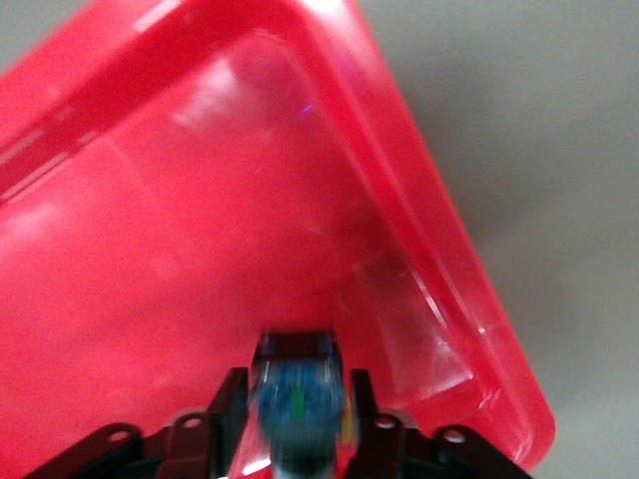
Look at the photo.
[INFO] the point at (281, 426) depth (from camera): 138 millimeters
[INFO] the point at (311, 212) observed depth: 164 millimeters
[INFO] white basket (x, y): no white basket in this image
